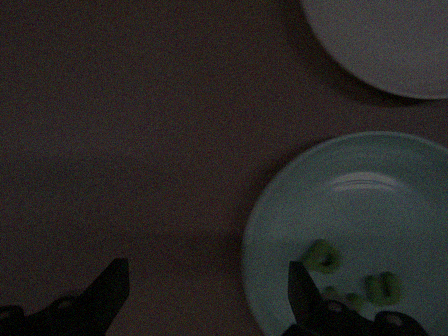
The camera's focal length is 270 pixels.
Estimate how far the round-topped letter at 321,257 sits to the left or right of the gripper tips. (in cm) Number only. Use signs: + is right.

+8.8

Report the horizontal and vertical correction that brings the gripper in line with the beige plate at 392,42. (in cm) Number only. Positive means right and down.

(+14.4, -16.1)

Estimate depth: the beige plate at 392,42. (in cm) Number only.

21.7

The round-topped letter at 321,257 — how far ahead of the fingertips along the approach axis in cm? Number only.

5.5

